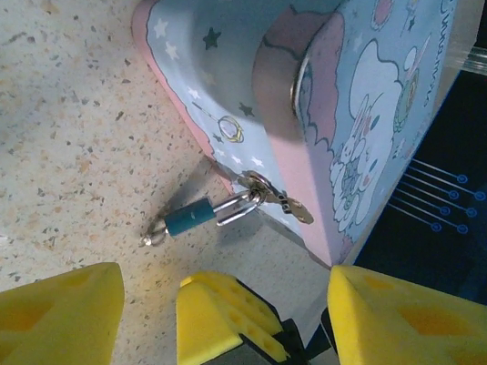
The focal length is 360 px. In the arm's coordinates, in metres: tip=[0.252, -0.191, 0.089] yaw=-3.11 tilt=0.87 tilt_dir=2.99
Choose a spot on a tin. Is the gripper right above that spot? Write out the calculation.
Tin: at (367, 70)
Spot straight below the gripper: (71, 163)
Gap right in the image ≈ 0.076 m
Gap up in the image ≈ 0.036 m
Image right, in the arm's axes = (cos(yaw), sin(yaw)) = (cos(-3.11), sin(-3.11)) = (-1.000, -0.032)
Image up, in the arm's axes = (-sin(yaw), cos(yaw)) = (0.032, -1.000)
Move = gap right × image right + gap up × image up = 0.076 × (-1.000, -0.032) + 0.036 × (0.032, -1.000) = (-0.075, -0.038) m
Goal = tip + move = (0.252, -0.191) + (-0.075, -0.038) = (0.177, -0.229) m
Distance to move = √((-0.075)² + (-0.038)²) = 0.084 m
Lined up (within 0.02 m)? 0.084 ≥ 0.02, so no
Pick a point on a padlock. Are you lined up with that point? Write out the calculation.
Padlock: at (187, 216)
Spot straight below the gripper: (71, 163)
Gap right in the image ≈ 0.042 m
Gap up in the image ≈ -0.047 m
Image right, in the arm's axes = (cos(yaw), sin(yaw)) = (cos(-3.11), sin(-3.11)) = (-1.000, -0.032)
Image up, in the arm's axes = (-sin(yaw), cos(yaw)) = (0.032, -1.000)
Move = gap right × image right + gap up × image up = 0.042 × (-1.000, -0.032) + (-0.047) × (0.032, -1.000) = (-0.044, 0.046) m
Goal = tip + move = (0.252, -0.191) + (-0.044, 0.046) = (0.208, -0.145) m
Distance to move = √((-0.044)² + 0.046²) = 0.064 m
Lined up (within 0.02 m)? 0.064 ≥ 0.02, so no
